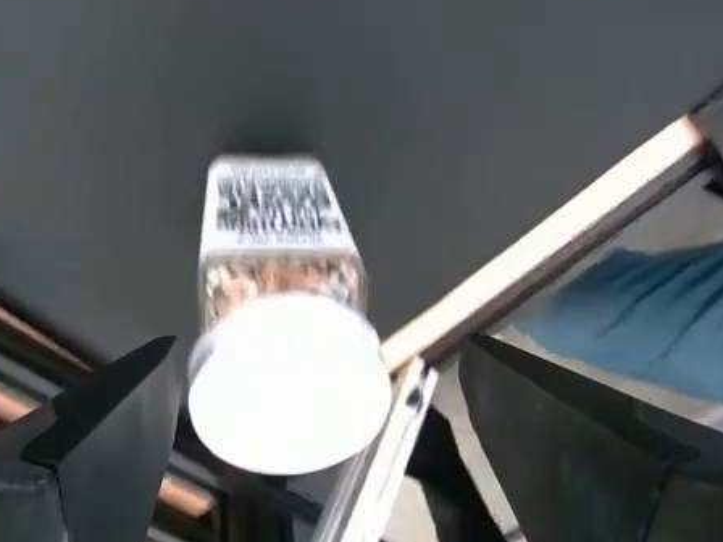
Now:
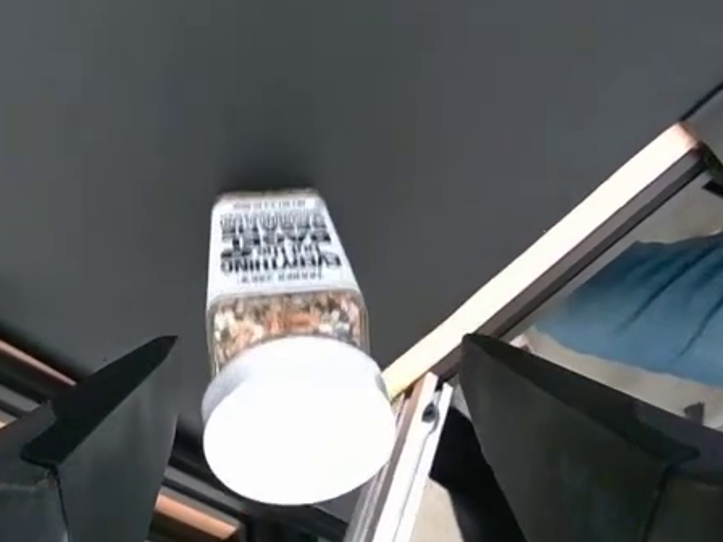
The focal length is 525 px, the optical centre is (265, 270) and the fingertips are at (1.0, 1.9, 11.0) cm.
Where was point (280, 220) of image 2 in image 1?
[278, 182]
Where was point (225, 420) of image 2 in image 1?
[213, 380]
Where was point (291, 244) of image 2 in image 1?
[290, 206]
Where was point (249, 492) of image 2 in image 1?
[230, 459]
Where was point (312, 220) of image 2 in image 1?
[312, 185]
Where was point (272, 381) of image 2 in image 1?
[265, 341]
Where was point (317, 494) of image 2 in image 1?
[303, 465]
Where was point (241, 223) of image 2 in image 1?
[239, 183]
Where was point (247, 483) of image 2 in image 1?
[232, 448]
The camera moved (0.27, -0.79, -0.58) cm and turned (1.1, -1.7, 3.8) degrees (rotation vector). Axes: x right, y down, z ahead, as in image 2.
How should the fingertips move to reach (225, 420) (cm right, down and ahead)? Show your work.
Same point in image 1: (213, 380)
Lens distortion: small
With the camera's turn undone = (213, 380) rotated by (-1.1, 1.7, -3.8) degrees = (236, 393)
Parallax in y = 393 - 420 = -27 px
Pixels from centre = 393 - 270 = 123 px
Depth = (focal length × move down - pixels from centre × move ahead) / parallax = (525 × (-0.79) - 123 × (-0.58)) / (-27) = (-414.75 - (-71.34)) / (-27) = -343.41 / (-27) = 12.7 cm
Right of the camera = (x - centre x) × depth / focal length = (225 - 265) × 12.7 / 525 = -1.0 cm
Down from the camera = (y - centre y) × depth / focal length = (420 - 270) × 12.7 / 525 = 3.6 cm
Offset = (right, down, depth) - fingertips = (-1.0, 3.6, 12.7) - (1.0, 1.9, 11.0) = (-2.0, 1.7, 1.7) cm
Is that point where the fingertips would close? no
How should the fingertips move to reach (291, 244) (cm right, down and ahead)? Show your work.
Same point in image 1: (290, 206)
Lens distortion: small
With the camera's turn undone = (290, 206) rotated by (-1.1, 1.7, -3.8) degrees = (302, 214)
Parallax in y = 214 - 244 = -30 px
Pixels from centre = 214 - 270 = -56 px
Depth = (focal length × move down - pixels from centre × move ahead) / parallax = (525 × (-0.79) - (-56) × (-0.58)) / (-30) = (-414.75 - 32.48) / (-30) = -447.23 / (-30) = 14.9 cm
Right of the camera = (x - centre x) × depth / focal length = (291 - 265) × 14.9 / 525 = 0.7 cm
Down from the camera = (y - centre y) × depth / focal length = (244 - 270) × 14.9 / 525 = -0.7 cm
Offset = (right, down, depth) - fingertips = (0.7, -0.7, 14.9) - (1.0, 1.9, 11.0) = (-0.3, -2.6, 3.9) cm
Is that point where the fingertips would close? no
